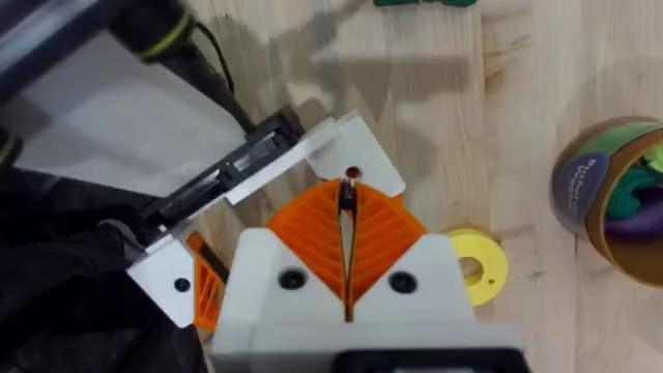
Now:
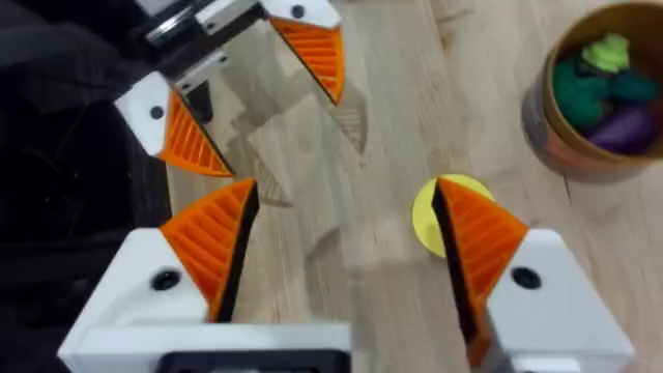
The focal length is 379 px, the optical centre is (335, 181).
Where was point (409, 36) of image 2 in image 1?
[449, 68]
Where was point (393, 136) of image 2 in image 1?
[415, 185]
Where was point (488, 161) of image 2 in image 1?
[508, 217]
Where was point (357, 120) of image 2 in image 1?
hidden
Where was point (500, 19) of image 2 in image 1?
[558, 57]
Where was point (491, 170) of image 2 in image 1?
[509, 226]
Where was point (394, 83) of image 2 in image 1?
[423, 125]
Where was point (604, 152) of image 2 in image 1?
[631, 276]
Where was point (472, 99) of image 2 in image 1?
[506, 153]
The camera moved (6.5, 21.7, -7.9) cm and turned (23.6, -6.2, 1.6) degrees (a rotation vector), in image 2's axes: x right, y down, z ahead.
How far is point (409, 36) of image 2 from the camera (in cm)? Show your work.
Same point in image 1: (449, 68)
Lens distortion: small
Corrected for the turn = (449, 68) rotated by (-23.6, 6.2, -1.6) degrees = (490, 223)
Disparity in y = 223 − 36 = 187 px
Pixels from centre = 223 − 181 = 42 px
Depth = (focal length × move down − pixels from centre × move ahead) / disparity = (379 × 21.7 − 42 × (-7.9)) / 187 = (8224.3 − (-331.8)) / 187 = 8556.1 / 187 = 45.8 cm
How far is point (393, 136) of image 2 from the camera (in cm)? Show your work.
Same point in image 1: (415, 185)
Lens distortion: small
Corrected for the turn = (415, 185) rotated by (-23.6, 6.2, -1.6) degrees = (472, 351)
Disparity in y = 351 − 136 = 215 px
Pixels from centre = 351 − 181 = 170 px
Depth = (focal length × move down − pixels from centre × move ahead) / disparity = (379 × 21.7 − 170 × (-7.9)) / 215 = (8224.3 − (-1343)) / 215 = 9567.3 / 215 = 44.5 cm
